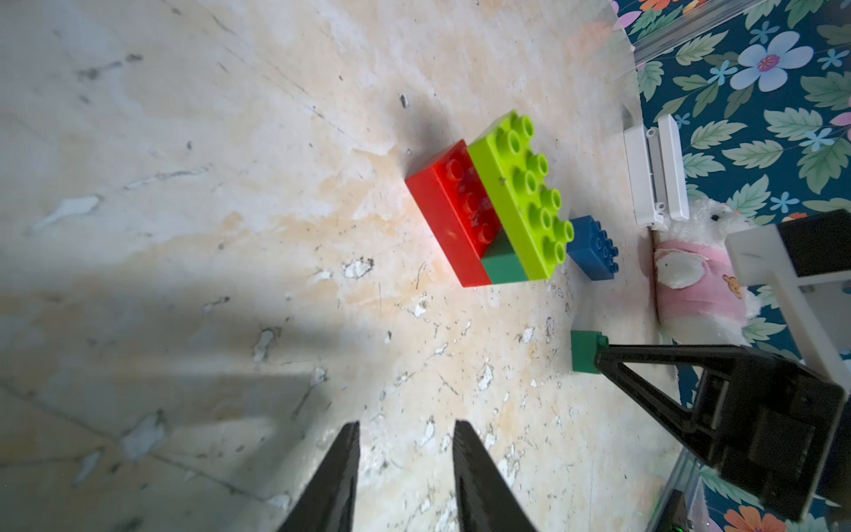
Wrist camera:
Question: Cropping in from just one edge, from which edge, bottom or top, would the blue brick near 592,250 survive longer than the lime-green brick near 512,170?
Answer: top

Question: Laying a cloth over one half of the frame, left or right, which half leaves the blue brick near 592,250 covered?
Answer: right

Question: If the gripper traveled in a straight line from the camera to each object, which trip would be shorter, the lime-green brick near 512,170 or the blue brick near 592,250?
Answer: the lime-green brick

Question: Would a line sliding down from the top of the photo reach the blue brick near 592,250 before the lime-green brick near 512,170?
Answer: no

